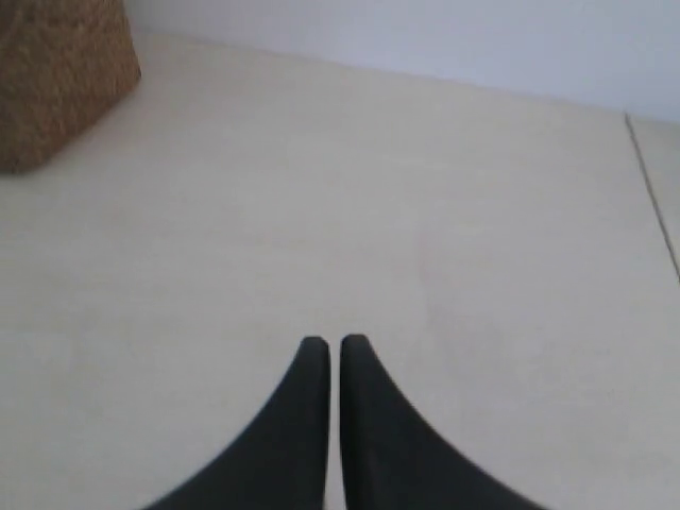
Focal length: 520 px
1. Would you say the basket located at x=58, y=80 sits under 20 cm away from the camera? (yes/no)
no
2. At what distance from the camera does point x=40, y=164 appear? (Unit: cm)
45.6
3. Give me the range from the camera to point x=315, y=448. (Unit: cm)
7.3
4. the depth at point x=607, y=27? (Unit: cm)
52.2
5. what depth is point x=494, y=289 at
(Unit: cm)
46.2
